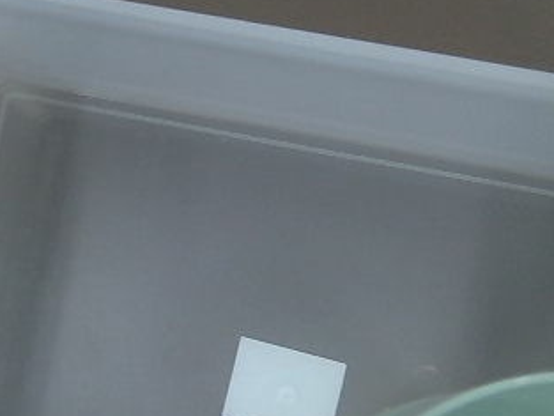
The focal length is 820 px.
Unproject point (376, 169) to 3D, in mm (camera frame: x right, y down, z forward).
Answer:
(41, -16, 352)

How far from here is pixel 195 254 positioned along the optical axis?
1.137 feet

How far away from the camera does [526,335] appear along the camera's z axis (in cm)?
34.5

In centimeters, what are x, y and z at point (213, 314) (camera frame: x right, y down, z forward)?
(-2.7, 4.5, 34.4)

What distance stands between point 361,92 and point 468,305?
0.105m

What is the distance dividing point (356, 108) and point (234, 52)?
65mm

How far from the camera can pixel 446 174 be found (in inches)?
13.84

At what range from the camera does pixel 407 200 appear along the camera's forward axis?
0.350 m

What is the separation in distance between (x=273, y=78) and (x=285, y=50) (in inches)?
1.32

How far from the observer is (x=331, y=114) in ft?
1.103

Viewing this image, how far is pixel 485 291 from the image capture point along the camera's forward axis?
1.137ft

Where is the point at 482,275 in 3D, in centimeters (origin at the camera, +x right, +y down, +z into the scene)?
(8.4, 2.8, 34.7)

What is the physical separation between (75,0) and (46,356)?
0.158m

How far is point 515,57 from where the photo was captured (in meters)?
0.359

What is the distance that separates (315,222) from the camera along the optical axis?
13.74 inches

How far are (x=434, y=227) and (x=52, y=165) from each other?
16.4 cm

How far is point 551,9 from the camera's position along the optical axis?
0.361 metres

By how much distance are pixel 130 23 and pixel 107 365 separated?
14.9 cm
